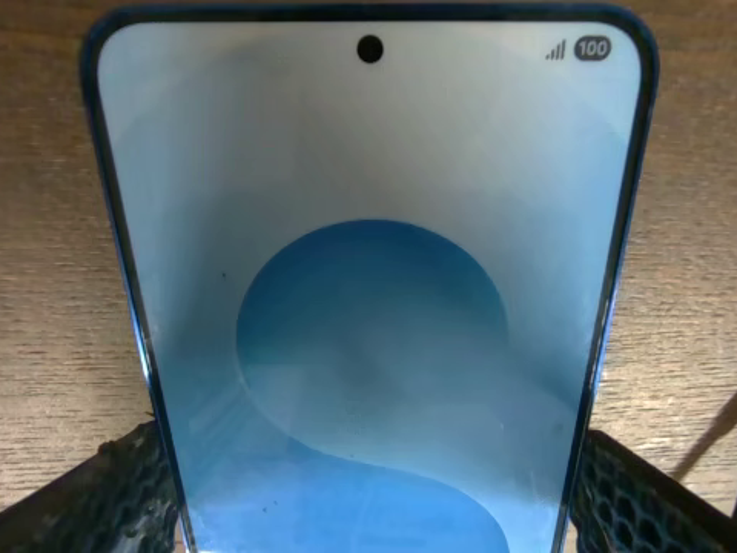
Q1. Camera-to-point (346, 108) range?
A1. Roughly 0.064 m.

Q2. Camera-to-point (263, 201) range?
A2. Roughly 0.069 m.

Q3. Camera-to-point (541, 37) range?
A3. Roughly 0.061 m.

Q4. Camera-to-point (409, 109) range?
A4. Roughly 0.064 m.

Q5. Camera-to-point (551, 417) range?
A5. Roughly 0.084 m.

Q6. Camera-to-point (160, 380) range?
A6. Roughly 0.081 m.

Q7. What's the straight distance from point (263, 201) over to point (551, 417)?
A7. Roughly 0.059 m.

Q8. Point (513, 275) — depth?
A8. Roughly 0.073 m.

